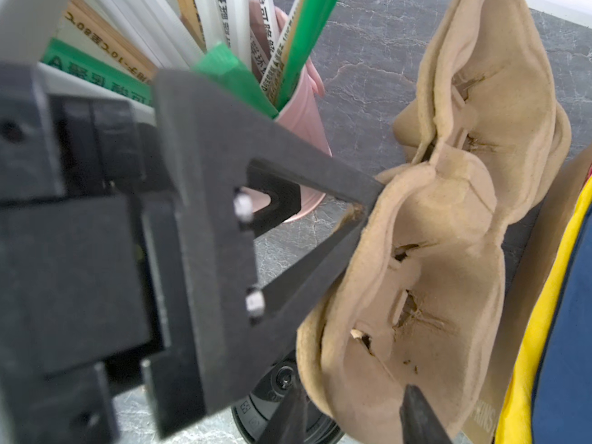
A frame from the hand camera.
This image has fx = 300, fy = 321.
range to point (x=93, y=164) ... 8.3 cm
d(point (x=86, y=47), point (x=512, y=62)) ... 19.8 cm
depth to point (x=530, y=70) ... 12.8 cm
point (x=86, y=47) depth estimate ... 16.1 cm
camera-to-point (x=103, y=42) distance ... 16.8 cm
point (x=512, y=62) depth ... 13.0 cm
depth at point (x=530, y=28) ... 12.1 cm
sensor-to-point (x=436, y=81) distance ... 11.4 cm
